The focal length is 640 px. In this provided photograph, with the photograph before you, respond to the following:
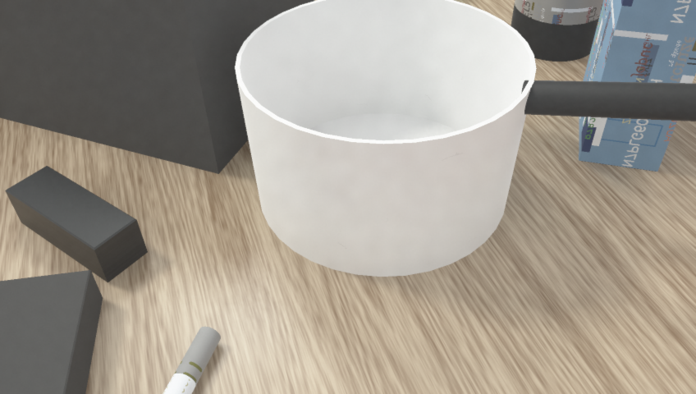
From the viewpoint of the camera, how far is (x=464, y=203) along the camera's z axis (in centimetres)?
40.5

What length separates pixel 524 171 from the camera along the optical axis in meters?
0.513

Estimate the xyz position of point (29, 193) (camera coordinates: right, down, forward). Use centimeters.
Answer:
(-22.7, -0.3, 45.5)

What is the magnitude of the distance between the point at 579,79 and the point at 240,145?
1.092 feet

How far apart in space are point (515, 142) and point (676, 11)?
14.3cm

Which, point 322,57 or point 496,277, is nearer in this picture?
point 496,277

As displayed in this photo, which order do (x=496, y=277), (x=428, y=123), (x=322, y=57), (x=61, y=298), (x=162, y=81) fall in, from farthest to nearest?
1. (x=428, y=123)
2. (x=322, y=57)
3. (x=162, y=81)
4. (x=496, y=277)
5. (x=61, y=298)

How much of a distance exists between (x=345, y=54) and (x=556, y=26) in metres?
0.228

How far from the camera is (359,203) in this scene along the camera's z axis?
1.276 ft

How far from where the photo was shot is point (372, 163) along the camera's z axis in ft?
1.199

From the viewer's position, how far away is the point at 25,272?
444 millimetres

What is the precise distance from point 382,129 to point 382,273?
0.166 m

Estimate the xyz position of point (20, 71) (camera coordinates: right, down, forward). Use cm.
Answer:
(-27.5, -10.6, 53.4)

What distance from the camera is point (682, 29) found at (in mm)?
432

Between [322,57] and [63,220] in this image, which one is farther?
[322,57]

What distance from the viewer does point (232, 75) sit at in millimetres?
503

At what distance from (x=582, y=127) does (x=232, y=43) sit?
295 mm

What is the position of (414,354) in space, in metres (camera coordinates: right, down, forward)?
(0.040, 0.096, 0.386)

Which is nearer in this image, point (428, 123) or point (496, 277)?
point (496, 277)

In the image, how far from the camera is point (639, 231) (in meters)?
0.460

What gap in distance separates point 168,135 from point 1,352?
0.699ft

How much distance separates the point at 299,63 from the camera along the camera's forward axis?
1.684 feet

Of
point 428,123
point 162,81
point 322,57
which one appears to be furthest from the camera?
point 428,123
